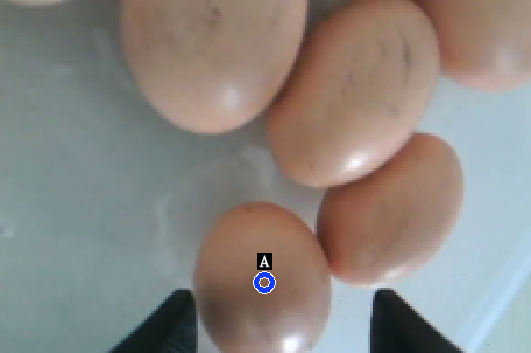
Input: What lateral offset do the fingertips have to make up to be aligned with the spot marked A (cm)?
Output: left by 0.7
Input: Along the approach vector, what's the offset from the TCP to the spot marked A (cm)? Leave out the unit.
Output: 0.6
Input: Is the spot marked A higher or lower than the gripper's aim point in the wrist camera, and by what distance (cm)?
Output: up by 0.8
